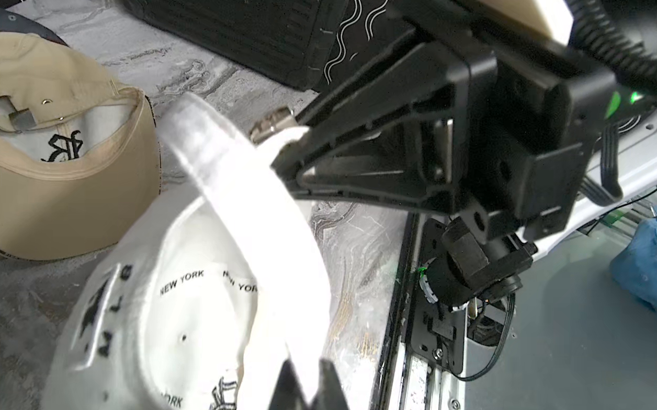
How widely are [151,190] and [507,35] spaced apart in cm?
40.2

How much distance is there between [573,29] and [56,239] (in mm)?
441

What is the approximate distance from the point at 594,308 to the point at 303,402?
65.4cm

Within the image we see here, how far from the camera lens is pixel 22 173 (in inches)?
12.75

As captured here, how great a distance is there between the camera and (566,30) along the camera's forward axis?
0.417ft

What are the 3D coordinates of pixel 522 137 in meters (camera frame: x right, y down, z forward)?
(0.070, -0.024, 0.131)

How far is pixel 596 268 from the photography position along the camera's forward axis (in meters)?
0.626

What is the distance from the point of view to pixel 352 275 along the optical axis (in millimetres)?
466

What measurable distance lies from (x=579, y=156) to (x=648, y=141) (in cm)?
24.9

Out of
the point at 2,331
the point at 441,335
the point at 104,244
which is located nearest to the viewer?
the point at 2,331

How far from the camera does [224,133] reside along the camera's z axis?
0.271 feet

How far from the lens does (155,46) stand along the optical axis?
0.567 m

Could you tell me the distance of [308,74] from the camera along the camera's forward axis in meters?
0.589

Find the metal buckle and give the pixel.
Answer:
[271, 124]

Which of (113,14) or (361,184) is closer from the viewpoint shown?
(361,184)

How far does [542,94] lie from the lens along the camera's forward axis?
12.2cm

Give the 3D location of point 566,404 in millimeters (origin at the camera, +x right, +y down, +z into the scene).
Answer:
(296, 232, 471)

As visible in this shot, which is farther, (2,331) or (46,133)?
(46,133)
